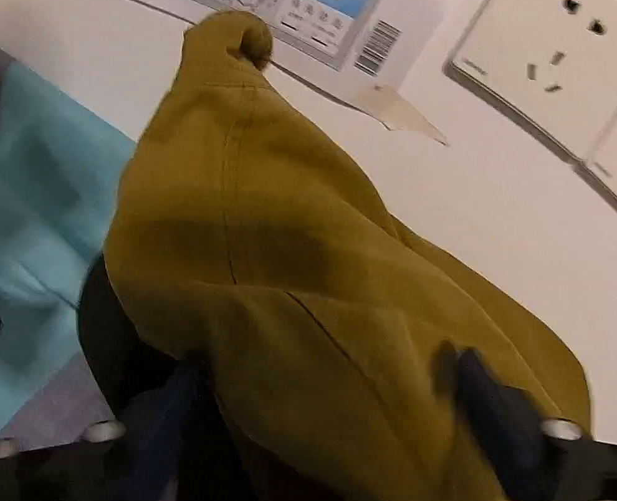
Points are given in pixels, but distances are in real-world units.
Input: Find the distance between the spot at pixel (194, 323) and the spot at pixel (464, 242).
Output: About 13.9 cm.
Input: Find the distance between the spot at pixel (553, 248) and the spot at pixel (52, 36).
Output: About 35.7 cm.
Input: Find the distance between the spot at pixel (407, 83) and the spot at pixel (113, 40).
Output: About 18.2 cm.
